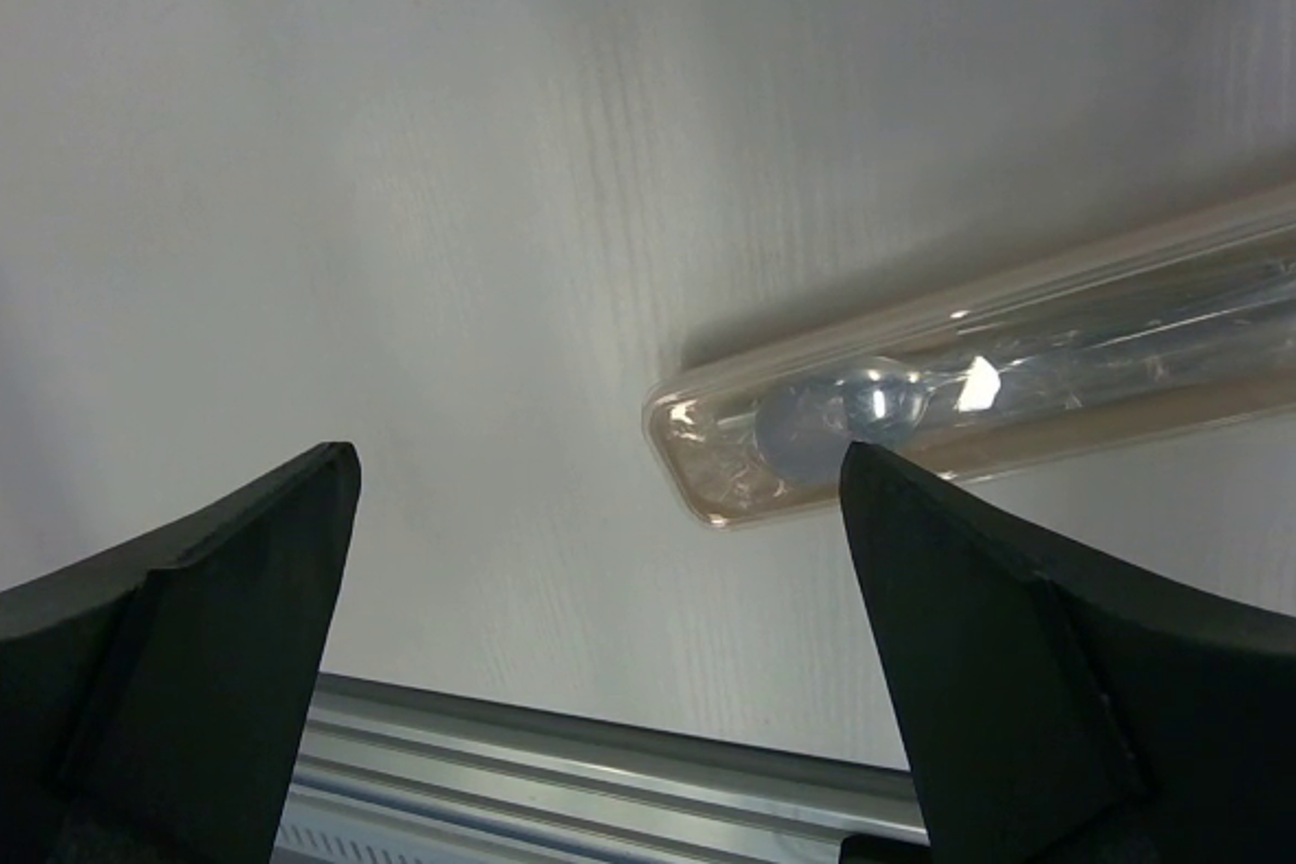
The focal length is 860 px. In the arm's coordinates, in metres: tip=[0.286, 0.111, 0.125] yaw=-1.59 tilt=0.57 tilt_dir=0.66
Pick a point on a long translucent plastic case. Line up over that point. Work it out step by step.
Long translucent plastic case: at (1150, 333)
Spot straight below the gripper: (749, 258)
Error right in the picture ~ 0.101 m
Error up in the picture ~ -0.004 m
Picture right, in the arm's axes = (cos(yaw), sin(yaw)) = (cos(-1.59), sin(-1.59)) = (-0.019, -1.000)
Picture up, in the arm's axes = (-sin(yaw), cos(yaw)) = (1.000, -0.019)
Move = error right * picture right + error up * picture up = 0.101 * (-0.019, -1.000) + (-0.004) * (1.000, -0.019) = (-0.006, -0.101) m
New position = tip + move = (0.286, 0.111) + (-0.006, -0.101) = (0.280, 0.010) m
Length of the move = sqrt((-0.006)**2 + (-0.101)**2) = 0.101 m
Lined up before the move (within 0.02 m)? 0.101 >= 0.02, so no
